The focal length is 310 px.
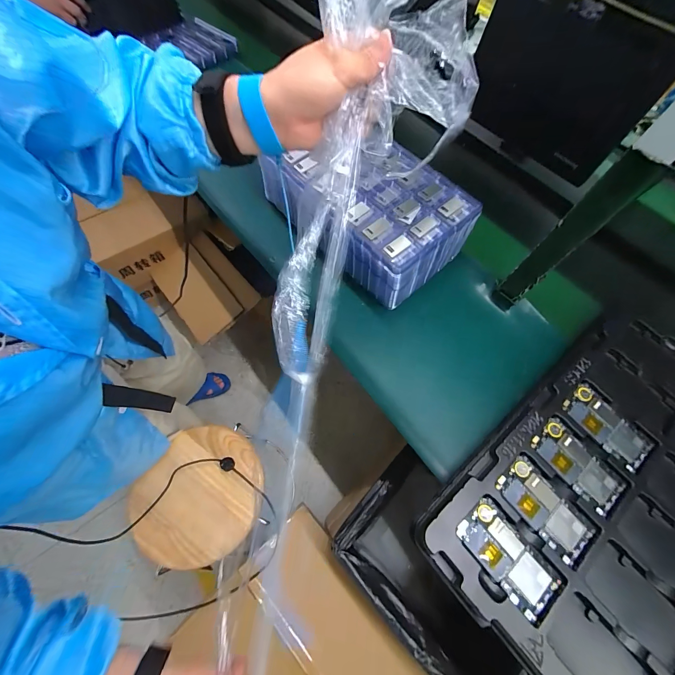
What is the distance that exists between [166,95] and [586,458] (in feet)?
2.152

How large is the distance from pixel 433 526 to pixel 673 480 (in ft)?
1.173

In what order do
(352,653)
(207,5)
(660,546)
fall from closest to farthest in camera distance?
(660,546)
(352,653)
(207,5)

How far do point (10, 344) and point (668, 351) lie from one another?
0.838 meters

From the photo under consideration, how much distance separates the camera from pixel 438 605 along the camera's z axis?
0.748m

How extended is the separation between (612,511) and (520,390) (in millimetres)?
190

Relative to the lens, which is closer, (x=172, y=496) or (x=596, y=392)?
(x=596, y=392)

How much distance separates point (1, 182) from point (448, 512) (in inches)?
20.87

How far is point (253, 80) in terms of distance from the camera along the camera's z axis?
0.829 ft

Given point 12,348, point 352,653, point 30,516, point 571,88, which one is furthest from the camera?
point 352,653

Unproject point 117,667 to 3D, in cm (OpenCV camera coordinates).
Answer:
(-20.6, 31.0, 29.2)

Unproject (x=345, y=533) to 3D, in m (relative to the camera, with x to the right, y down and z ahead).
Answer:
(0.016, 0.389, 0.617)

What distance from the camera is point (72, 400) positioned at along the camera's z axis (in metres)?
0.285

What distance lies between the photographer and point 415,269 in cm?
49.7

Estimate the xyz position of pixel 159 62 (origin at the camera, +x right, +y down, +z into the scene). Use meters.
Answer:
(-0.145, -0.225, 0.254)

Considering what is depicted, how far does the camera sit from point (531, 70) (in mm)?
622

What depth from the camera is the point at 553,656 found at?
354 millimetres

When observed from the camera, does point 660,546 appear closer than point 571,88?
Yes

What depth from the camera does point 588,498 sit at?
1.403 feet

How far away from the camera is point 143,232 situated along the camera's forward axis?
109.9 cm

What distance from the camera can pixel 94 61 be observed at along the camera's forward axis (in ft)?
0.755

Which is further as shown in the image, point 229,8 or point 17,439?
point 229,8

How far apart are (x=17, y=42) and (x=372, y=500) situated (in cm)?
73.0
